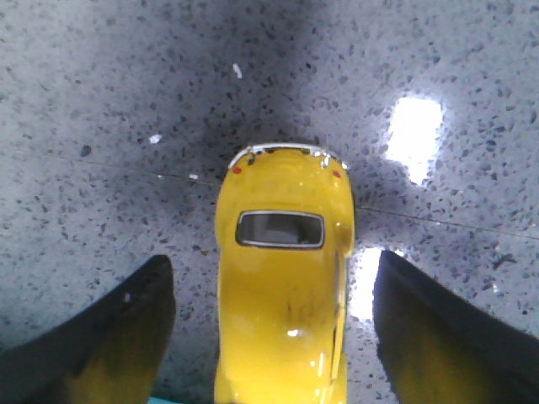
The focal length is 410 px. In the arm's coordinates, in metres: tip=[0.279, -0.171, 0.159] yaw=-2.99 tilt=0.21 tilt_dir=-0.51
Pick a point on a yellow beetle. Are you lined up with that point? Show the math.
Yellow beetle: pixel (285, 214)
Going straight down, the gripper lands at: (268, 303)
Offset right in the image ≈ 0.002 m
Offset up in the image ≈ 0.022 m
Image right, in the arm's axes = (cos(yaw), sin(yaw)) = (cos(-2.99), sin(-2.99)) = (-0.989, -0.151)
Image up, in the arm's axes = (-sin(yaw), cos(yaw)) = (0.151, -0.989)
Move = offset right × image right + offset up × image up = 0.002 × (-0.989, -0.151) + 0.022 × (0.151, -0.989) = (0.001, -0.022) m
Goal = tip + move = (0.279, -0.171) + (0.001, -0.022) = (0.280, -0.193) m
Length of the move = √(0.001² + (-0.022)²) = 0.022 m
Lined up (within 0.02 m)? 0.022 ≥ 0.02, so no
